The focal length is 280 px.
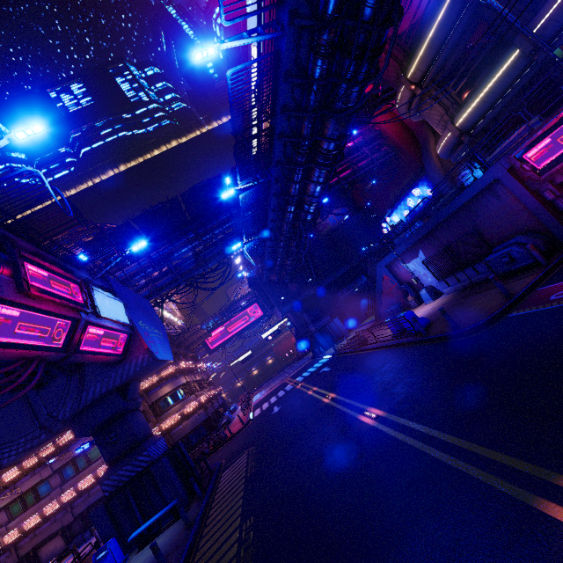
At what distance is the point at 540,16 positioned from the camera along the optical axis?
41.7 feet

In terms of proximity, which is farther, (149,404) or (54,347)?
(149,404)

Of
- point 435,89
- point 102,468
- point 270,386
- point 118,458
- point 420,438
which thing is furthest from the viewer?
point 270,386

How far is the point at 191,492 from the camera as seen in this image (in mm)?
15977

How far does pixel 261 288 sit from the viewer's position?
38906 millimetres

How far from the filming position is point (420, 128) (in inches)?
1219

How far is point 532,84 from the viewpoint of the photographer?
14.9 metres

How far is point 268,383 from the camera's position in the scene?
2080 inches

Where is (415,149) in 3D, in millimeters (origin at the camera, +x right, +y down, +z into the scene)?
(15563, -15359, 32656)

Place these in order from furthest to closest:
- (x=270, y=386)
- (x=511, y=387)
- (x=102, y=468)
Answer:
(x=270, y=386)
(x=102, y=468)
(x=511, y=387)

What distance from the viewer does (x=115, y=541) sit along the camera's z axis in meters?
13.4

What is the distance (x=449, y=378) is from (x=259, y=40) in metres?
12.8

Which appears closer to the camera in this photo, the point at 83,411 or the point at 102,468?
the point at 83,411

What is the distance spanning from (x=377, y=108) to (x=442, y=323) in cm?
2262

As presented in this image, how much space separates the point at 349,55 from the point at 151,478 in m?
21.5

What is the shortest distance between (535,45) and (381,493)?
1986 centimetres

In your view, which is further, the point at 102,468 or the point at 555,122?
the point at 102,468

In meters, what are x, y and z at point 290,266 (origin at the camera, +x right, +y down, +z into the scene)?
(1.07, -1.67, 32.47)

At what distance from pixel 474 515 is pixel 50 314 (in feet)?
41.7

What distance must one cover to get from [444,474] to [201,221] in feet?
89.1

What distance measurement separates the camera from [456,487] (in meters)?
5.10

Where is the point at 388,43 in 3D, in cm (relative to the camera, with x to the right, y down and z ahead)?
(746, -1662, 1966)

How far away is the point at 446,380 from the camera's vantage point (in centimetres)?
895
